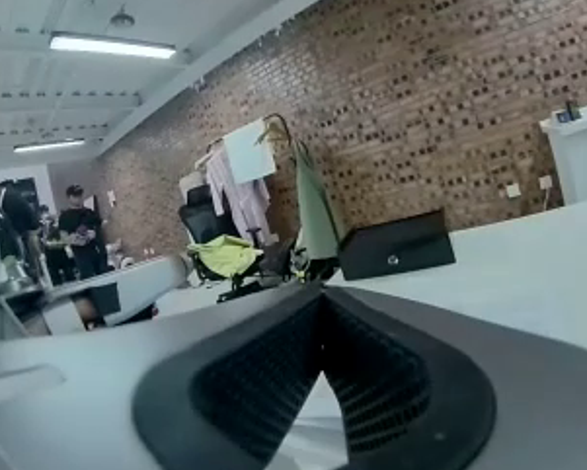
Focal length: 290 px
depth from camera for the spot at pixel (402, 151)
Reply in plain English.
Its depth is about 214 cm.

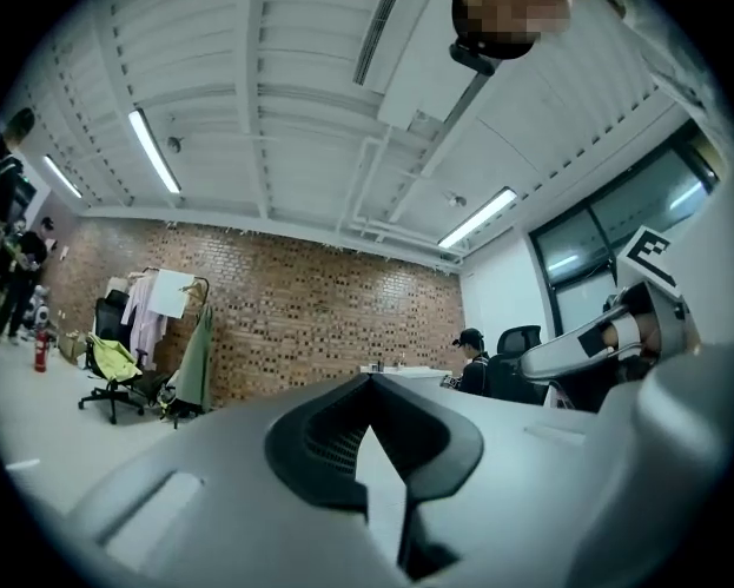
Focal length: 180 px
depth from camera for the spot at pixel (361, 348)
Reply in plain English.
Its depth is about 218 cm.

